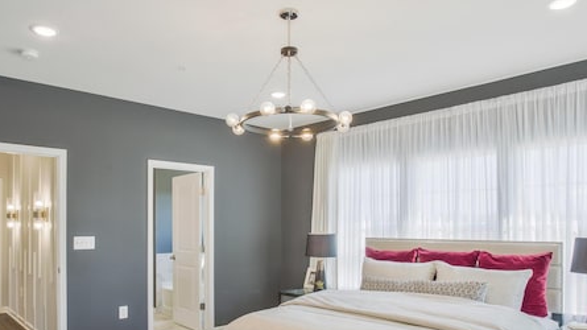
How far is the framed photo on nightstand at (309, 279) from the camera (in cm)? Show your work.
Opposite edges: (310, 266), (308, 292)
Actual size ≈ 32.8 cm
Apparent size = √((310 − 308)² + (292 − 266)²) = 26 px
Focal length ≈ 430 px
Depth = focal length × actual size ÷ apparent size = 430 × 32.8 ÷ 26 = 542.5 cm
